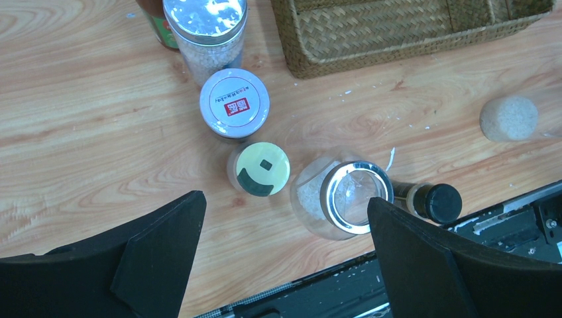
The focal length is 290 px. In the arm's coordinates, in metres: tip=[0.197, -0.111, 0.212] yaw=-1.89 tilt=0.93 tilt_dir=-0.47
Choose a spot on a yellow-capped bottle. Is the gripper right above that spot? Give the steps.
Yellow-capped bottle: at (260, 169)
Spot straight below the gripper: (263, 188)
Error right in the image ≈ -0.003 m
Error up in the image ≈ 0.016 m
Image right, in the arm's axes = (cos(yaw), sin(yaw)) = (cos(-1.89), sin(-1.89)) = (-0.314, -0.949)
Image up, in the arm's axes = (-sin(yaw), cos(yaw)) = (0.949, -0.314)
Move = error right × image right + error up × image up = -0.003 × (-0.314, -0.949) + 0.016 × (0.949, -0.314) = (0.016, -0.002) m
New position = tip + move = (0.197, -0.111) + (0.016, -0.002) = (0.213, -0.113) m
Distance to move = √(0.016² + (-0.002)²) = 0.016 m
Lined up (within 0.02 m)? 0.016 < 0.02, so yes
